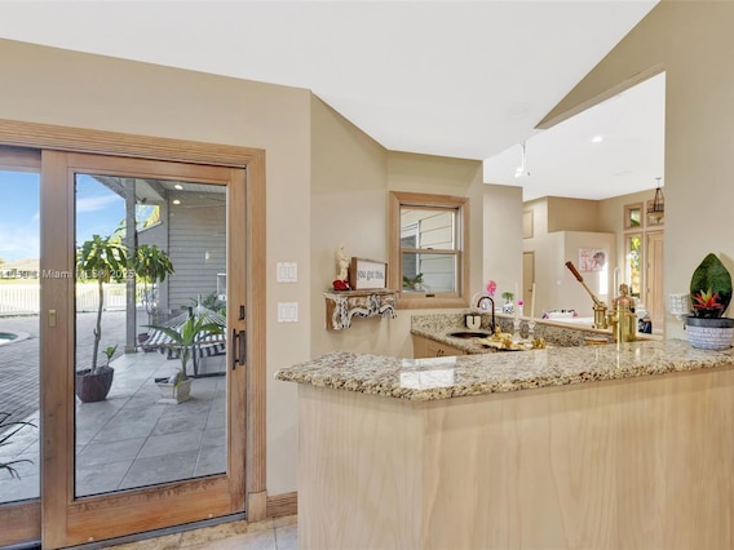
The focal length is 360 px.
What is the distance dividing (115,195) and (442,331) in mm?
2688

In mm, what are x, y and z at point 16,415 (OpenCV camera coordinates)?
(-1842, 739, 1982)

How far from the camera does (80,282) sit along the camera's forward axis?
2032 millimetres

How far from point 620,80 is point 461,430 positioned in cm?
209

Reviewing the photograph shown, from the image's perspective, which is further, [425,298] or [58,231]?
[425,298]

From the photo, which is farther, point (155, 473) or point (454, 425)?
point (155, 473)

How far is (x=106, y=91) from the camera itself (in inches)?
77.0

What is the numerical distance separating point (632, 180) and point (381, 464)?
6741 mm

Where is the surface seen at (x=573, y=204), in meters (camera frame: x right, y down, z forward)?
(4.25, -1.44, 7.20)

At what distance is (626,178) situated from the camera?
5665 mm

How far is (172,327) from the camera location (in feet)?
7.18

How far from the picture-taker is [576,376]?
1.10 metres

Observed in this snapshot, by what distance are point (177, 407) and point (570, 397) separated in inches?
82.3

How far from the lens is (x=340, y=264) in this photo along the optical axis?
2.60m

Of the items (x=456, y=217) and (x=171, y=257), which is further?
(x=456, y=217)

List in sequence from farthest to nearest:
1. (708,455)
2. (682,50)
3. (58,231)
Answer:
1. (58,231)
2. (682,50)
3. (708,455)

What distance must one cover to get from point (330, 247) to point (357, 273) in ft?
0.90

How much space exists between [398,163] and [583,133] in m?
2.18

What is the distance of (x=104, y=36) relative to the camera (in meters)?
1.86

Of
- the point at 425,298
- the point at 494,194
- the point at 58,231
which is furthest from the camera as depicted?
the point at 494,194

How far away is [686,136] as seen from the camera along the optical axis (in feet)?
5.27

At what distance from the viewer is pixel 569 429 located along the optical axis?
1121 millimetres

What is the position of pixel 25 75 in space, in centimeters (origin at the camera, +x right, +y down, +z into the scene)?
(-169, -99, 186)
